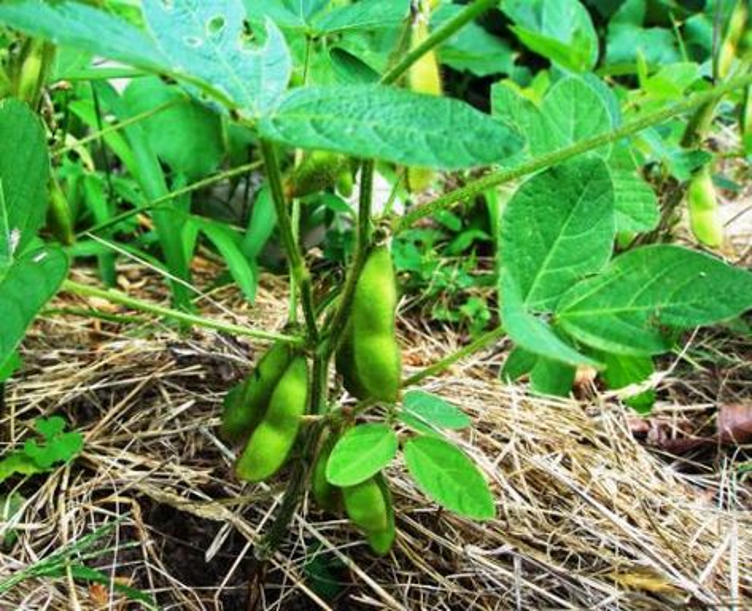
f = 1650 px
Between the bean pod pair located at (x=372, y=333) and the plant stem located at (x=170, y=312), how far is it? No need to be exact.
Answer: 78 mm
Depth estimate for the large green leaf located at (x=390, y=126), please. No need to be exact.
Answer: 497 mm
Along the viewing direction, how far away is the bean pod pair located at (x=372, y=333)? No need to be exact.
Answer: 587 mm
Measure the spot at (x=115, y=431) to the spot at (x=301, y=186), straight line. No need to be exact.
Answer: 235 mm
From where this photo was taken, how far away is the plant stem located at (x=170, y=312)? No need to be exact.
Answer: 608 mm
camera to the spot at (x=534, y=142) distance pls
No need to be exact.
Answer: 649 mm
